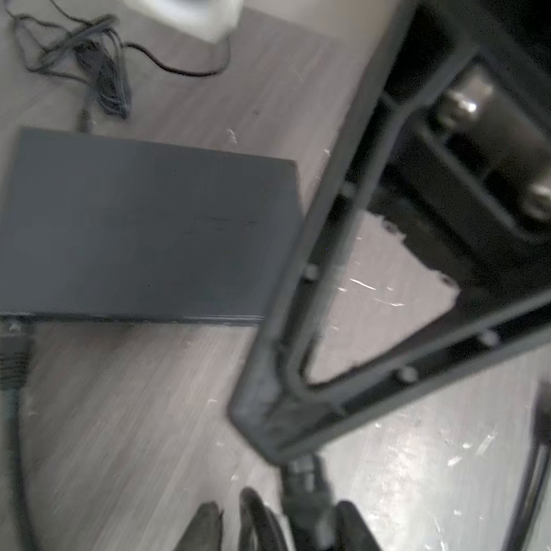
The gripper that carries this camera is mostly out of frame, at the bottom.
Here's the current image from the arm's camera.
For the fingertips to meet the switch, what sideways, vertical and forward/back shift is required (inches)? About 2.8 inches left, 1.5 inches up and 5.3 inches forward.
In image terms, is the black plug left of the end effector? yes
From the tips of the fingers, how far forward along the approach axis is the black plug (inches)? It's 3.4 inches.
